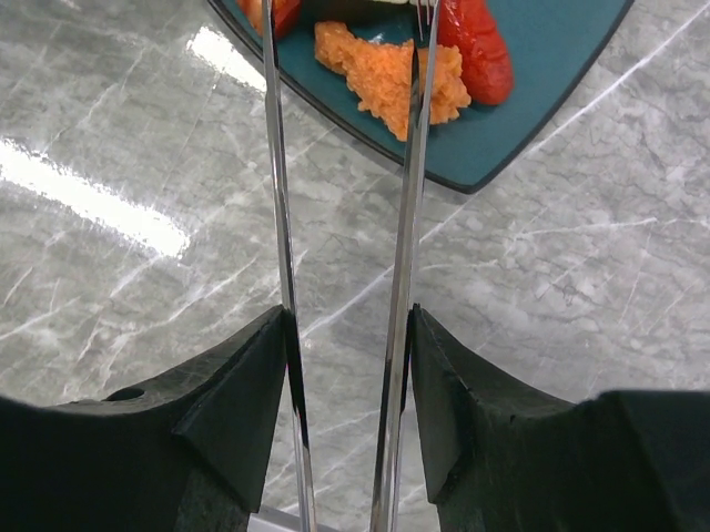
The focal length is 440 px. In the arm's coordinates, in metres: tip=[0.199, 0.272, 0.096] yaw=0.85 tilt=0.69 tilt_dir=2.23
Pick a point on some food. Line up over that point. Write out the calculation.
Food: pixel (375, 69)
Spot straight below the gripper: (329, 265)
Error right in the image ≈ 0.018 m
Error up in the image ≈ 0.090 m
Image right, in the arm's axes = (cos(yaw), sin(yaw)) = (cos(0.85), sin(0.85)) = (0.660, 0.751)
Image up, in the arm's axes = (-sin(yaw), cos(yaw)) = (-0.751, 0.660)
Move = error right * image right + error up * image up = 0.018 * (0.660, 0.751) + 0.090 * (-0.751, 0.660) = (-0.056, 0.073) m
Target = tip + move = (0.199, 0.272) + (-0.056, 0.073) = (0.143, 0.345) m
Distance to move = sqrt((-0.056)^2 + 0.073^2) = 0.092 m
Lined up before the move (within 0.02 m)? 0.092 >= 0.02, so no
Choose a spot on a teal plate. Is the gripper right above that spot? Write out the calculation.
Teal plate: pixel (556, 38)
Spot straight below the gripper: (329, 265)
Error right in the image ≈ 0.113 m
Error up in the image ≈ 0.114 m
Image right, in the arm's axes = (cos(yaw), sin(yaw)) = (cos(0.85), sin(0.85)) = (0.660, 0.751)
Image up, in the arm's axes = (-sin(yaw), cos(yaw)) = (-0.751, 0.660)
Move = error right * image right + error up * image up = 0.113 * (0.660, 0.751) + 0.114 * (-0.751, 0.660) = (-0.011, 0.160) m
Target = tip + move = (0.199, 0.272) + (-0.011, 0.160) = (0.188, 0.432) m
Distance to move = sqrt((-0.011)^2 + 0.160^2) = 0.160 m
Lined up (within 0.02 m)? 0.160 >= 0.02, so no
